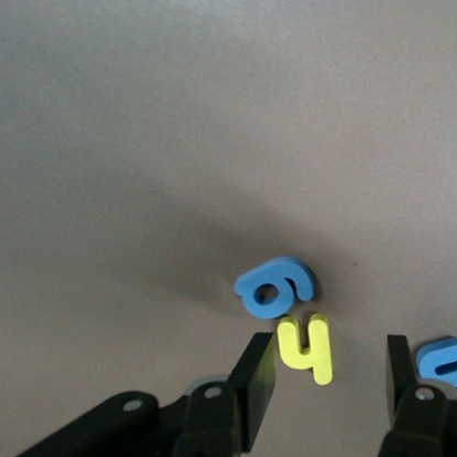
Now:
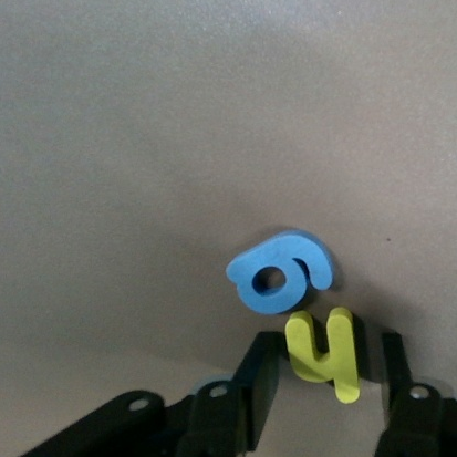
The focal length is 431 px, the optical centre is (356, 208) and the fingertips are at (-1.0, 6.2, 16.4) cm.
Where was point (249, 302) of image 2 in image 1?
[251, 310]
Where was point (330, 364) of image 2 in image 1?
[310, 356]
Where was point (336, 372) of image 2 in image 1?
[315, 362]
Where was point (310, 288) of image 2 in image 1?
[296, 299]
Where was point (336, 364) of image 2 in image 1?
[315, 356]
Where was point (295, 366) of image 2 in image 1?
[284, 357]
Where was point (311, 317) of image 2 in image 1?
[296, 320]
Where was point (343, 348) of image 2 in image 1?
[320, 343]
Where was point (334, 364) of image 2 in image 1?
[314, 356]
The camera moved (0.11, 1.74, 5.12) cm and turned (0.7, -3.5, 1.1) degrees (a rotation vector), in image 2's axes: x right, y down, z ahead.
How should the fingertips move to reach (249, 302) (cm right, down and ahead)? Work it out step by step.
Match in image 1: (251, 310)
Lens distortion: small
With the camera's turn undone = (251, 310) rotated by (-0.7, 3.5, -1.1) degrees = (280, 316)
Disparity in x = 280 - 249 = 31 px
Pixels from centre = 280 - 356 = -76 px
Depth = (focal length * move right - pixels from centre * move ahead) / disparity = (431 * 0.11 - (-76) * 5.12) / 31 = (47.41 - (-389.12)) / 31 = 436.53 / 31 = 14.1 cm
Right of the camera = (x - centre x) * depth / focal length = (249 - 356) * 14.1 / 431 = -3.5 cm
Down from the camera = (y - centre y) * depth / focal length = (302 - 208) * 14.1 / 431 = 3.1 cm
Offset = (right, down, depth) - fingertips = (-3.5, 3.1, 14.1) - (-1.0, 6.2, 16.4) = (-2.5, -3.1, -2.3) cm
Would the fingertips close on that exact spot? no
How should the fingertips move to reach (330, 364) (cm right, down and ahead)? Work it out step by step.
Match in image 1: (310, 356)
Lens distortion: small
With the camera's turn undone = (310, 356) rotated by (-0.7, 3.5, -1.1) degrees = (339, 362)
Disparity in x = 339 - 330 = 9 px, too small to triangulate
Depth ~ 14.8 cm
Right of the camera = (x - centre x) * depth / focal length = (330 - 356) * 14.8 / 431 = -0.9 cm
Down from the camera = (y - centre y) * depth / focal length = (364 - 208) * 14.8 / 431 = 5.4 cm
Offset = (right, down, depth) - fingertips = (-0.9, 5.4, 14.8) - (-1.0, 6.2, 16.4) = (0.1, -0.8, -1.6) cm
Would the fingertips close on that exact spot? yes
